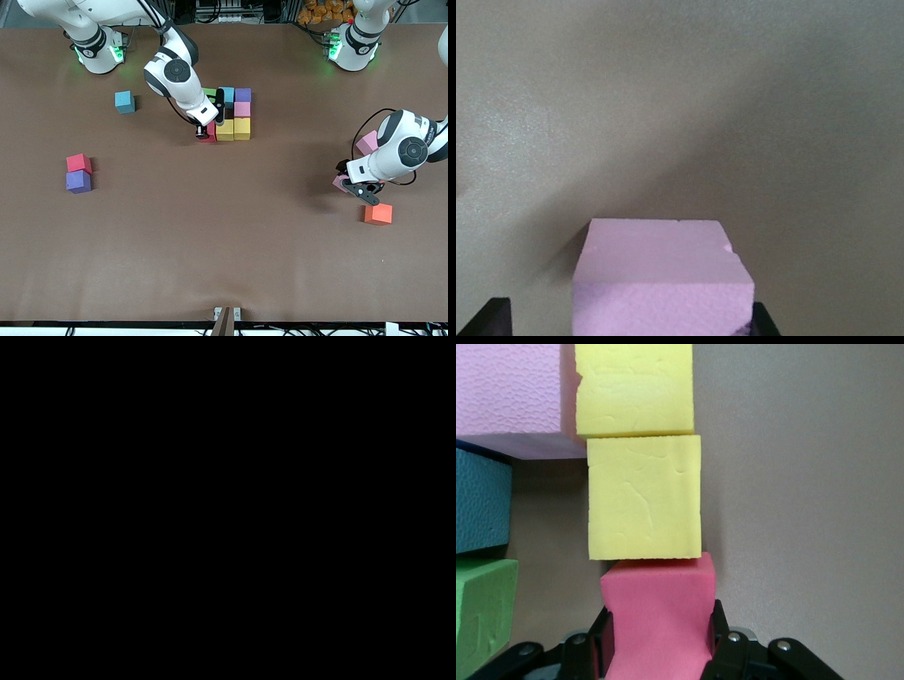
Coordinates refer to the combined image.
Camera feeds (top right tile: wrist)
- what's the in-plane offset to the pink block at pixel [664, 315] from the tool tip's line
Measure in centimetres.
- Right: 1.4cm; up: 1.9cm.
